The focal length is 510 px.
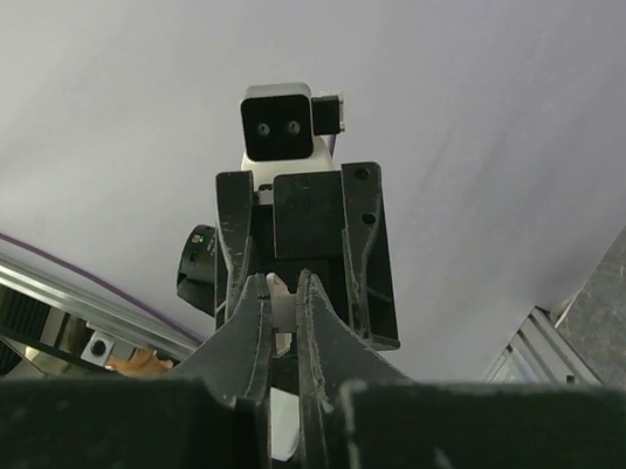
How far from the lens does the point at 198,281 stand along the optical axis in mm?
358

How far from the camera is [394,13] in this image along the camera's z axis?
2.093 ft

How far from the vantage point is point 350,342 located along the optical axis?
0.093 m

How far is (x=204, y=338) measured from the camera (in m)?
0.802

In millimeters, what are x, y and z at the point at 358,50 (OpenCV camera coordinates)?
(59, -238, 653)

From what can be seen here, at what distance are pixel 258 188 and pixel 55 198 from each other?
0.558m

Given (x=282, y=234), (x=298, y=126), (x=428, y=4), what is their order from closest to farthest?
(x=282, y=234)
(x=298, y=126)
(x=428, y=4)

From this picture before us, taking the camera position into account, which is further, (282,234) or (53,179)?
(53,179)

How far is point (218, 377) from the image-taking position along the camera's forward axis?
0.251 feet

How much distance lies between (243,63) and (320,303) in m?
0.604

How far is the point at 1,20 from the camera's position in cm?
65.0

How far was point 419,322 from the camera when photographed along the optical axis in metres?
0.780

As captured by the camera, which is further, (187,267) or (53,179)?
(53,179)

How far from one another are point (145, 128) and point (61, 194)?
0.556ft

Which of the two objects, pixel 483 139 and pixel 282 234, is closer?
pixel 282 234

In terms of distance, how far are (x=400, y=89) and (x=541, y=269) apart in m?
0.334

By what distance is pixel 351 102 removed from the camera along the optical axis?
2.213 ft

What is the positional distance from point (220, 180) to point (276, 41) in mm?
436

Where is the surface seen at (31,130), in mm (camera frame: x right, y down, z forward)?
(-403, -149, 700)

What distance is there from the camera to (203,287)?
36.1 centimetres

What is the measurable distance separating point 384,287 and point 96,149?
1.902 feet

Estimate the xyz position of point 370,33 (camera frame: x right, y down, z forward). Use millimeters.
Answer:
(73, -258, 646)

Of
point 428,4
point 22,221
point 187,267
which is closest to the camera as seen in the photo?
point 187,267
